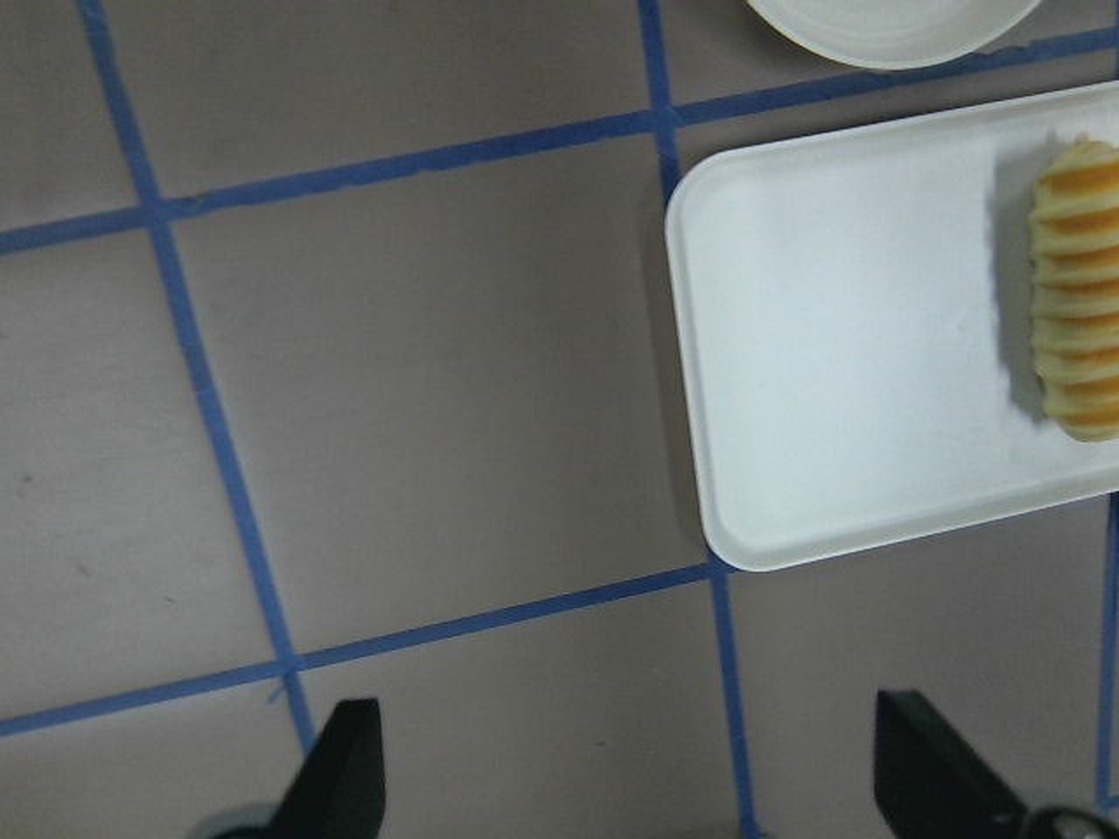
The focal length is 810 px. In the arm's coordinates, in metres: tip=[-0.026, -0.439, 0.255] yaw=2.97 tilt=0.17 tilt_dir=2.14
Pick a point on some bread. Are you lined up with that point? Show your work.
Bread: at (1074, 219)
Going straight down, the gripper lands at: (530, 424)
Offset right in the picture ≈ 0.264 m
Offset up in the picture ≈ 0.101 m
Picture right, in the arm's axes = (cos(yaw), sin(yaw)) = (cos(2.97), sin(2.97)) = (-0.985, 0.171)
Picture up, in the arm's axes = (-sin(yaw), cos(yaw)) = (-0.171, -0.985)
Move = offset right * picture right + offset up * picture up = 0.264 * (-0.985, 0.171) + 0.101 * (-0.171, -0.985) = (-0.277, -0.054) m
Goal = tip + move = (-0.026, -0.439) + (-0.277, -0.054) = (-0.303, -0.493) m
Distance to move = sqrt((-0.277)^2 + (-0.054)^2) = 0.282 m
Lined up (within 0.02 m)? 0.282 >= 0.02, so no
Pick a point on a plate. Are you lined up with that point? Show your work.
Plate: at (848, 263)
Going straight down, the gripper lands at: (530, 424)
Offset right in the picture ≈ 0.165 m
Offset up in the picture ≈ 0.080 m
Picture right, in the arm's axes = (cos(yaw), sin(yaw)) = (cos(2.97), sin(2.97)) = (-0.985, 0.171)
Picture up, in the arm's axes = (-sin(yaw), cos(yaw)) = (-0.171, -0.985)
Move = offset right * picture right + offset up * picture up = 0.165 * (-0.985, 0.171) + 0.080 * (-0.171, -0.985) = (-0.176, -0.051) m
Goal = tip + move = (-0.026, -0.439) + (-0.176, -0.051) = (-0.202, -0.490) m
Distance to move = sqrt((-0.176)^2 + (-0.051)^2) = 0.183 m
Lined up (within 0.02 m)? 0.183 >= 0.02, so no
